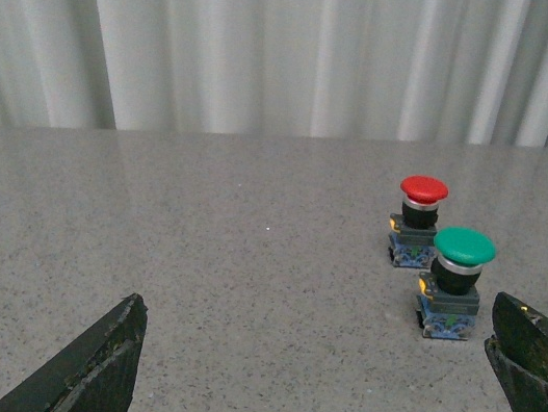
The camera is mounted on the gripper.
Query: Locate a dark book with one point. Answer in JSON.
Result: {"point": null}
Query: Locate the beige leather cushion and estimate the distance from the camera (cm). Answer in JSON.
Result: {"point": null, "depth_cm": null}
Query: At which pixel can you see a green-capped button, and how far away, in cm? Answer in JSON.
Result: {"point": [454, 280], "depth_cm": 27.0}
